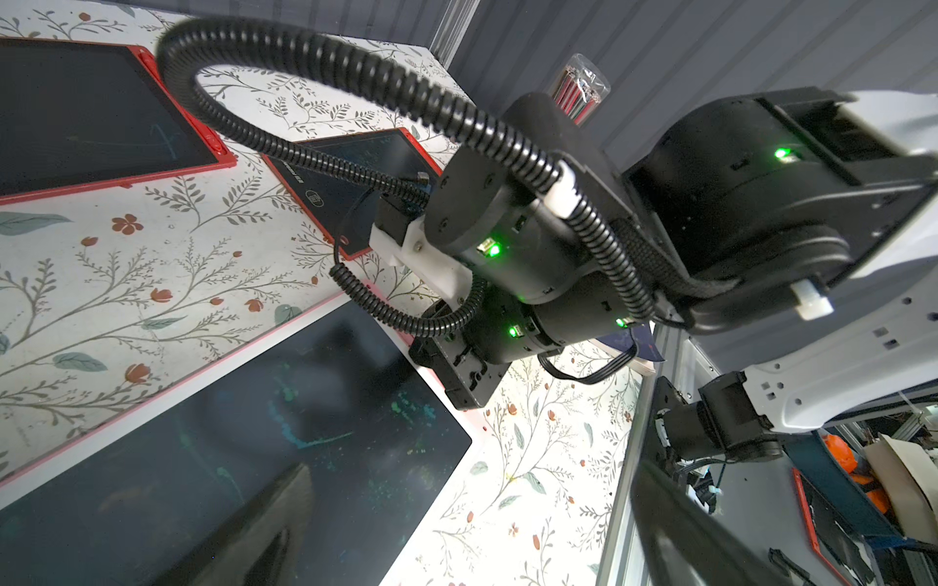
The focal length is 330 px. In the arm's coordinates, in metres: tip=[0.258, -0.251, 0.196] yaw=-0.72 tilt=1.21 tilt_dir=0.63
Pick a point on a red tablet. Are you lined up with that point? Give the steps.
Red tablet: at (95, 129)
Spot straight below the gripper: (332, 534)
Error right in the picture ≈ -0.245 m
Error up in the picture ≈ 0.236 m
Picture right, in the arm's axes = (cos(yaw), sin(yaw)) = (cos(-0.72), sin(-0.72)) = (0.752, -0.659)
Picture up, in the arm's axes = (-sin(yaw), cos(yaw)) = (0.659, 0.752)
Move = error right · picture right + error up · picture up = -0.245 · (0.752, -0.659) + 0.236 · (0.659, 0.752) = (-0.029, 0.339) m
Goal = tip + move = (0.258, -0.251) + (-0.029, 0.339) = (0.229, 0.088) m
Distance to move = √((-0.029)² + 0.339²) = 0.340 m
Lined up (within 0.02 m)? 0.340 ≥ 0.02, so no
